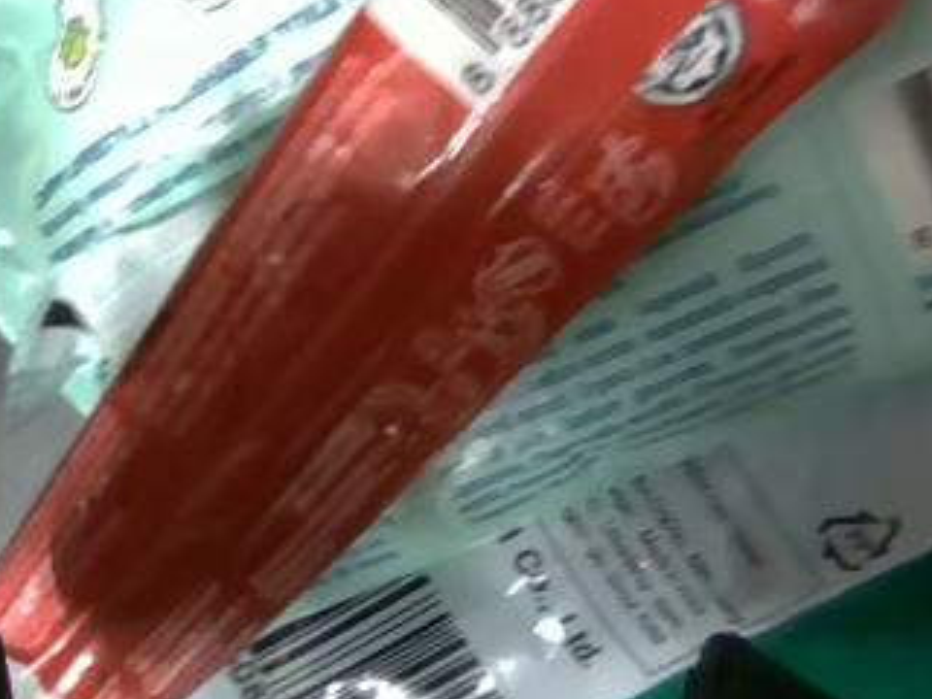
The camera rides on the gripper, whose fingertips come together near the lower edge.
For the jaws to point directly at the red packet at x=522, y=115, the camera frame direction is up.
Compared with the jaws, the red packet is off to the right.
